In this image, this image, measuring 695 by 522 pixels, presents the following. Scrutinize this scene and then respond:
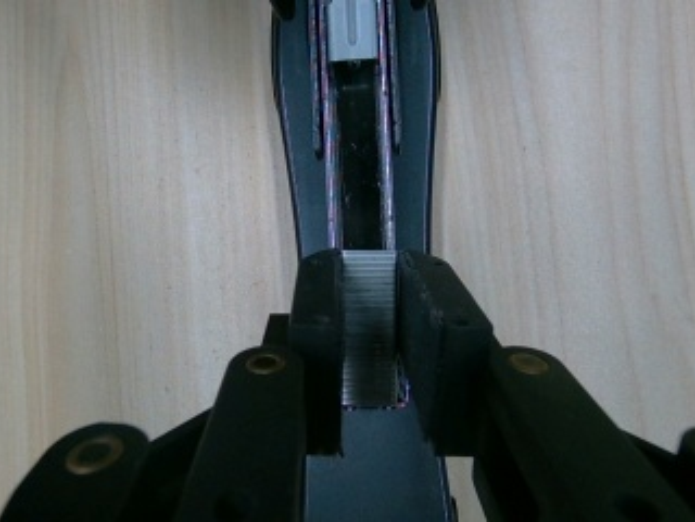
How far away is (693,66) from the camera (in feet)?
0.504

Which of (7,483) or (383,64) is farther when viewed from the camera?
(7,483)

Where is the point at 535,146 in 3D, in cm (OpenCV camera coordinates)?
(6.1, -3.7, 15.6)

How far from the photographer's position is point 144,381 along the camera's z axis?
0.525ft

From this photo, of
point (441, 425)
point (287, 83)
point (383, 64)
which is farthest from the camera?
point (287, 83)

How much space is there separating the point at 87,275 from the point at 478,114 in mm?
145

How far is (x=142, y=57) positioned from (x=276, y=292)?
96 millimetres

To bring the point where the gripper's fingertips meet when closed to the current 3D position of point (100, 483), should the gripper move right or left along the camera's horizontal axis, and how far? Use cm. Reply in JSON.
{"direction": "left", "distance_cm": 3.2}

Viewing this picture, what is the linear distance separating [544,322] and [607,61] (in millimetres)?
87

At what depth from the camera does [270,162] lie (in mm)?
160

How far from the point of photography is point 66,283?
162 millimetres

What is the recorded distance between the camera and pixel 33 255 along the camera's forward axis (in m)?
0.163

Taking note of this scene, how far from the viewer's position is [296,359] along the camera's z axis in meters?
0.074

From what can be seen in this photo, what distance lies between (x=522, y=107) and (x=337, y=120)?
0.069 meters

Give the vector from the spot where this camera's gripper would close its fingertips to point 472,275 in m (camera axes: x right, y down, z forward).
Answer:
(0.036, -0.004, 0.043)

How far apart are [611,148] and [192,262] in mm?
143

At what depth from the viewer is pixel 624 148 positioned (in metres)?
0.154

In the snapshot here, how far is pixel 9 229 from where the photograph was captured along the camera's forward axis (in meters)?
0.164

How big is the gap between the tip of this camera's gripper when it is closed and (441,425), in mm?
40

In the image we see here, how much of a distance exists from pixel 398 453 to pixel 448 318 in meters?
0.078

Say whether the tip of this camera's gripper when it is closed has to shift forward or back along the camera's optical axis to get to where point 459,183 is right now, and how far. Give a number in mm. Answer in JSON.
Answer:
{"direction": "forward", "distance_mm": 44}

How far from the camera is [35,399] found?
162mm

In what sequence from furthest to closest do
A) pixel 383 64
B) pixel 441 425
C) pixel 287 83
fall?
pixel 287 83 > pixel 383 64 > pixel 441 425

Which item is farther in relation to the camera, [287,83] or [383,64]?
[287,83]

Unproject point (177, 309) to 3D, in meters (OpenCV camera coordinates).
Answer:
(-0.059, 0.017, 0.160)

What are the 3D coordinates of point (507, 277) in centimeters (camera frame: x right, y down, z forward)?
(5.2, 0.5, 15.5)

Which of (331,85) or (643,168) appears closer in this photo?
(331,85)
